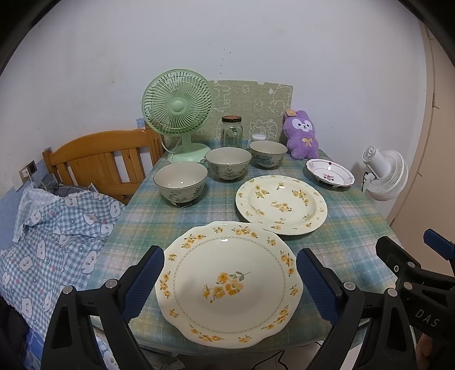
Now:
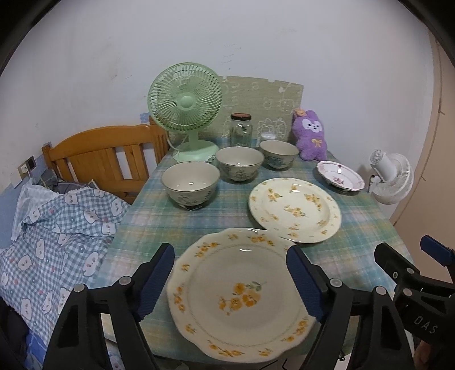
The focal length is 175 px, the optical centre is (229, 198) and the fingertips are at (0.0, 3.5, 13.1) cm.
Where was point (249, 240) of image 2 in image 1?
[234, 232]
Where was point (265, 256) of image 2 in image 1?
[248, 248]
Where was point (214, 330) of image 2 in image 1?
[196, 316]
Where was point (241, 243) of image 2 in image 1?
[226, 235]
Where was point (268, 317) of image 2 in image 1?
[249, 306]
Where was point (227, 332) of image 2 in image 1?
[209, 318]
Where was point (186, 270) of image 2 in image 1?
[173, 259]
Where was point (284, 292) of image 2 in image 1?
[266, 282]
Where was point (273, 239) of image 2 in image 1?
[256, 231]
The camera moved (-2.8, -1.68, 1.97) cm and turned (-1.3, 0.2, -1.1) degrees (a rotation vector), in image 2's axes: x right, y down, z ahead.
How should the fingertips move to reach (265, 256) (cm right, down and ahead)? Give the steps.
In image 1: (248, 248)
Lens distortion: small
Corrected for the turn = (248, 248) rotated by (1.3, -0.2, 1.1) degrees = (246, 244)
Disparity in x = 246 - 265 = -19 px
Pixels from centre = 246 - 229 = 17 px
Depth = (focal length * move right - pixels from centre * move ahead) / disparity = (175 * (-2.8) - 17 * 1.97) / (-19) = (-490 - 33.49) / (-19) = -523.49 / (-19) = 27.6 cm
Right of the camera: about 5.9 cm
Down from the camera: about 9.6 cm
From the fingertips = (right, down, depth) - fingertips = (5.9, 9.6, 27.6) - (0.0, 3.5, 13.1) = (5.9, 6.1, 14.5) cm
Between the fingers? no
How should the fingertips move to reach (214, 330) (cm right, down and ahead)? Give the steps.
In image 1: (196, 316)
Lens distortion: too large to triangulate
Depth: about 17.8 cm
Right of the camera: about -1.9 cm
Down from the camera: about 17.0 cm
From the fingertips = (right, down, depth) - fingertips = (-1.9, 17.0, 17.8) - (0.0, 3.5, 13.1) = (-1.9, 13.5, 4.7) cm
Between the fingers? no
